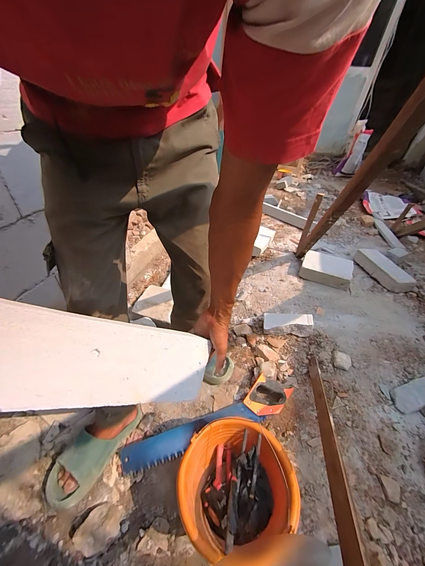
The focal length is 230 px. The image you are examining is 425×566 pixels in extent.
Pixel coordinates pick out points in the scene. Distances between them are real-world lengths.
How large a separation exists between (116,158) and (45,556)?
34.59 inches

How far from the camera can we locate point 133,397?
40.7cm

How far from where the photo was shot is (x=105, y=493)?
60.7cm

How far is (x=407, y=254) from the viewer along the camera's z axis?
1.400 m

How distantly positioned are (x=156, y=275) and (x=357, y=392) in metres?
1.138

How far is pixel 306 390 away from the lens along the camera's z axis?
797 millimetres

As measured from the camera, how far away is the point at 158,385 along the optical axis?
44.5 centimetres

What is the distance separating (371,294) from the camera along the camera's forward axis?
1162 mm

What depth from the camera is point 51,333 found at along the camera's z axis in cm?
32.0

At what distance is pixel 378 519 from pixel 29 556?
80.9 centimetres

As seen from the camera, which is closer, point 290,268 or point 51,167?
point 51,167

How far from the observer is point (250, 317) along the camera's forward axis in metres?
1.088

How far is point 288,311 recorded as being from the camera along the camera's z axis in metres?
1.071

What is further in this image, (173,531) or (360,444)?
(360,444)

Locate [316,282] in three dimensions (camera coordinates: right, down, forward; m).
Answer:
(0.560, -0.003, 1.225)

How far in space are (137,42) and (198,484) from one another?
0.782 metres

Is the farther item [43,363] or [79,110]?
[79,110]

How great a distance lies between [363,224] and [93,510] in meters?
2.132

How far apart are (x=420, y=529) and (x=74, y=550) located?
812 millimetres

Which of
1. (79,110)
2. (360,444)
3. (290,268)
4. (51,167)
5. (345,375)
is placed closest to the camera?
(79,110)

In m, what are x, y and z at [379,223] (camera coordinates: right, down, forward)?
(1.264, -0.450, 1.717)

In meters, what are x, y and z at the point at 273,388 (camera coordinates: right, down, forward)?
(0.201, 0.349, 0.750)

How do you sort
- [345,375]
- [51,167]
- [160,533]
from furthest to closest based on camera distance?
1. [345,375]
2. [160,533]
3. [51,167]
